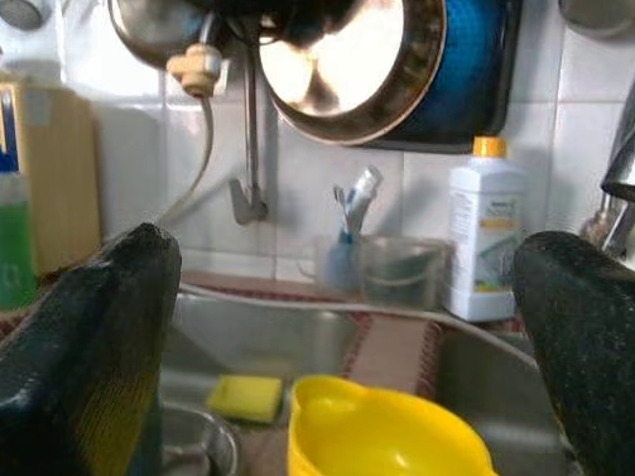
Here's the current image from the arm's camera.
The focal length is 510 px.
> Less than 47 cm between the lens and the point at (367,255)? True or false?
False.
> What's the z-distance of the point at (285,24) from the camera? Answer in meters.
0.653 m.
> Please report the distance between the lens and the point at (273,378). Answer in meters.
0.736 m.
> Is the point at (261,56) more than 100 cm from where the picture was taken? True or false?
False.
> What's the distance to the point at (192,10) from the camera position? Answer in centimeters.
64.8 cm.
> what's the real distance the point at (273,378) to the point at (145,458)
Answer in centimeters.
45.0 cm.
